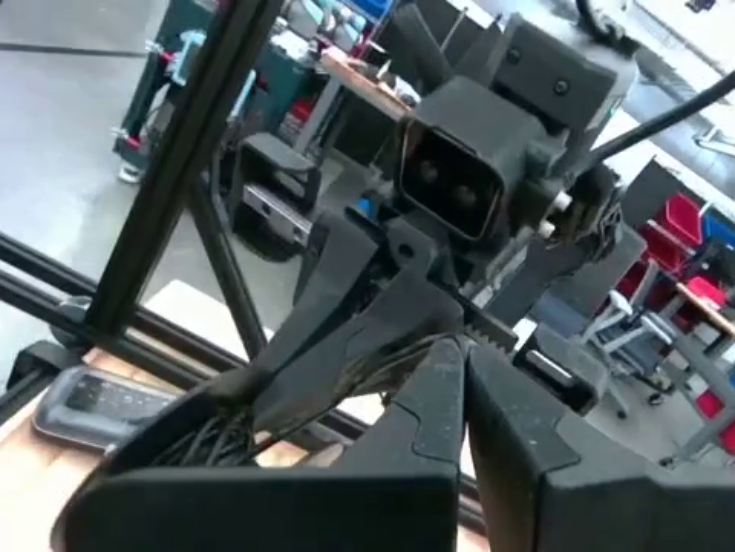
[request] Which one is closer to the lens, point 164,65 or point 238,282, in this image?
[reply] point 238,282
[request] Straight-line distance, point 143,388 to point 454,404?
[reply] 51.7 cm
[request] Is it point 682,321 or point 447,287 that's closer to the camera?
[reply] point 447,287
